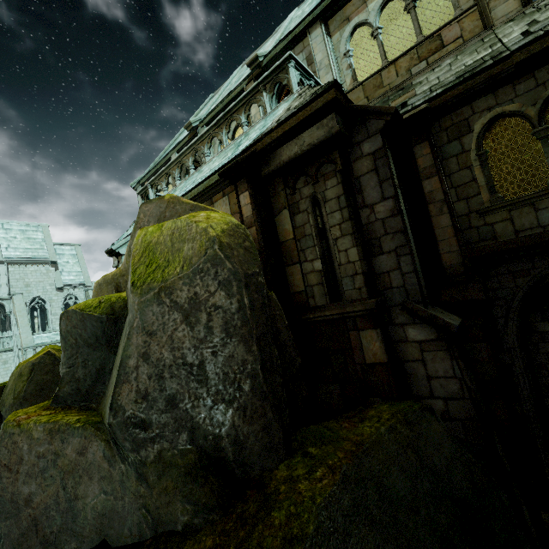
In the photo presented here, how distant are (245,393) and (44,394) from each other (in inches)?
215

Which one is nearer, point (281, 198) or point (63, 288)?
point (281, 198)

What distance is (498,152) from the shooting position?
470 inches

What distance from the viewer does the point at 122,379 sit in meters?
3.03

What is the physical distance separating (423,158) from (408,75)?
3.17m

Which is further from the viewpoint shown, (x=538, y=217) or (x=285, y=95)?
(x=285, y=95)

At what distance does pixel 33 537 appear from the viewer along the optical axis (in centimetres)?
294

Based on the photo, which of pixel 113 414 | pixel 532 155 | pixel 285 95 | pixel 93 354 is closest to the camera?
pixel 113 414

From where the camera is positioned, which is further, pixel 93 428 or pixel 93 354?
pixel 93 354

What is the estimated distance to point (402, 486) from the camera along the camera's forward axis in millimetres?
3094

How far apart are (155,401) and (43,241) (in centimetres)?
4199

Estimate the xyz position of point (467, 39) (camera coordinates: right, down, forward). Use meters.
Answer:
(4.83, -5.86, 6.85)

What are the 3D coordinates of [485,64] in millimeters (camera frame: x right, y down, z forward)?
(4342, -4307, 5637)

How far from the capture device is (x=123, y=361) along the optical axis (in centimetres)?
308

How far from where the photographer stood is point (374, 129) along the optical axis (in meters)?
5.60

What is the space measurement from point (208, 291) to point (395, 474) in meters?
2.98

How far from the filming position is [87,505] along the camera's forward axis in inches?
113

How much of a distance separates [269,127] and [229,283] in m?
5.12

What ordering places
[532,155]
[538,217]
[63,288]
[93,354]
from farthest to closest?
[63,288]
[532,155]
[538,217]
[93,354]

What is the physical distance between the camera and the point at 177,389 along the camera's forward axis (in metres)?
2.95

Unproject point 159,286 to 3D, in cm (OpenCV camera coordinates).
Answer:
(-131, 13, 314)

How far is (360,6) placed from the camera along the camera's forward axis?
8.50m

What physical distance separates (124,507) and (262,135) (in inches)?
267
